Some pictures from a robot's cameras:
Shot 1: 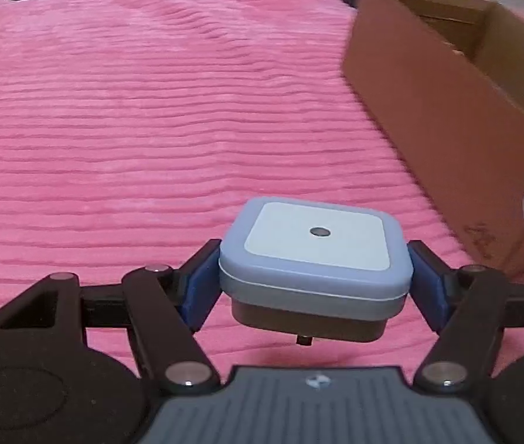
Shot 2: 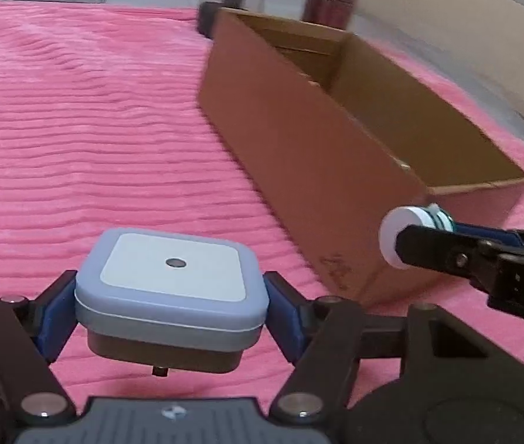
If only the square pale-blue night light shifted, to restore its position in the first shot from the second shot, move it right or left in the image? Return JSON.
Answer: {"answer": "right"}
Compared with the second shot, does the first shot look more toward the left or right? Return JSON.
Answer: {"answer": "left"}
